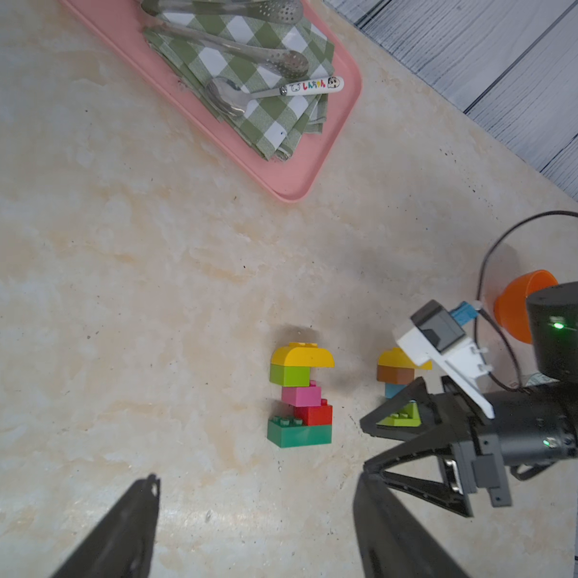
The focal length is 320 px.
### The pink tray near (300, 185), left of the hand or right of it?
Confirmed: right.

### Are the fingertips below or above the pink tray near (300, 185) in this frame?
The fingertips appear below the pink tray near (300, 185) in the frame.

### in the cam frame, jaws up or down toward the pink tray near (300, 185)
Direction: up.

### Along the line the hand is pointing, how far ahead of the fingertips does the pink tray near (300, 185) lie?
Roughly 33.4 centimetres ahead of the tips.

